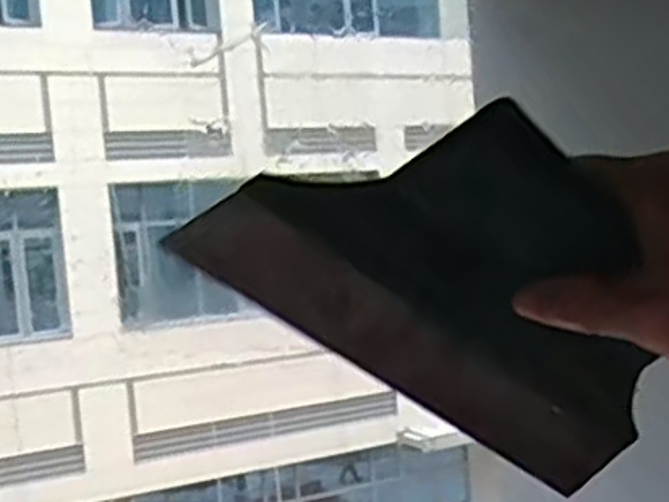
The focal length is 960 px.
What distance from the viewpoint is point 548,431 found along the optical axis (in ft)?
1.35

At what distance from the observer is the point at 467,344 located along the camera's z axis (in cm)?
38.1

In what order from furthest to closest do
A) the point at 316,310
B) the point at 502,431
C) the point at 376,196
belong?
the point at 502,431 → the point at 316,310 → the point at 376,196

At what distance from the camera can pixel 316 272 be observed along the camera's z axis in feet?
1.19

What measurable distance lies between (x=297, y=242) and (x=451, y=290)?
0.06m

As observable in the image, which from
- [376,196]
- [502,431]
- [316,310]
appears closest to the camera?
[376,196]

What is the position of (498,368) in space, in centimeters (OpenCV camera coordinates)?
(6.7, 4.8, 39.0)

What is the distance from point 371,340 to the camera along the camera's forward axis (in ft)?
1.25

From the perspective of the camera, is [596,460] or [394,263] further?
[596,460]

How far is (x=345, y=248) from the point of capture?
1.155ft

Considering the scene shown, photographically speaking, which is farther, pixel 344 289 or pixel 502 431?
pixel 502 431

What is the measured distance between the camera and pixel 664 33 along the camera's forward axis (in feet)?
2.49

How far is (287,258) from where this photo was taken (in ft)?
1.17

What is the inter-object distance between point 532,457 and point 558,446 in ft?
0.04

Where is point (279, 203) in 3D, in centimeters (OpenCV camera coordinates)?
(-1.9, -1.7, 34.0)

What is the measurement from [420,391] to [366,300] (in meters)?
0.05

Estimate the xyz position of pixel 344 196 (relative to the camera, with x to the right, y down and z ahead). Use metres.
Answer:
(0.003, -0.019, 0.336)

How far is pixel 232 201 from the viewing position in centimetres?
34.0

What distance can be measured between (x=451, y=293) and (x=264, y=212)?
0.254 feet

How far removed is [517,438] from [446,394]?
43mm

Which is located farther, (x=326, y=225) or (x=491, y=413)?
(x=491, y=413)

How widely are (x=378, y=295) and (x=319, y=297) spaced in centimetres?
2.2

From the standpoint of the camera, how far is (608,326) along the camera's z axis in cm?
33.8
